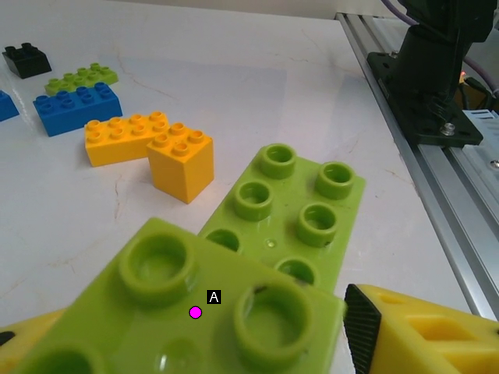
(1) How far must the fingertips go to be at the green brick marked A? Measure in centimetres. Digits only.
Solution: 3.9
